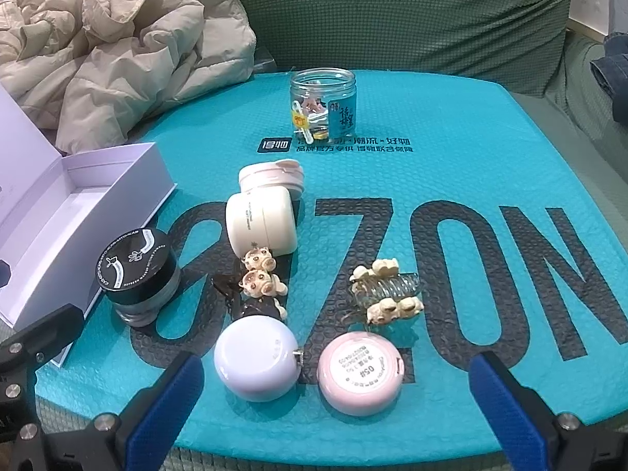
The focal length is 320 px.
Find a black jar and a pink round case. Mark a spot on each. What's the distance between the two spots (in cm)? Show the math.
Black jar: at (140, 275), depth ≈ 18.8 cm
Pink round case: at (359, 373), depth ≈ 16.6 cm
Gap across the image ≈ 15.6 cm
Depth gap = 18.8 − 16.6 = 2.2 cm
Total distance = √(gap across the image² + depth gap²) = √(15.6² + 2.2²) = 15.8 cm
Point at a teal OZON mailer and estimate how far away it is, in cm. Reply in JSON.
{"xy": [493, 151], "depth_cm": 35.2}
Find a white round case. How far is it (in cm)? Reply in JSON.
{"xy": [256, 358], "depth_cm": 16.0}
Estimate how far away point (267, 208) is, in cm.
21.6
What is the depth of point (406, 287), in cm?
19.3
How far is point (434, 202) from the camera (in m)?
0.29
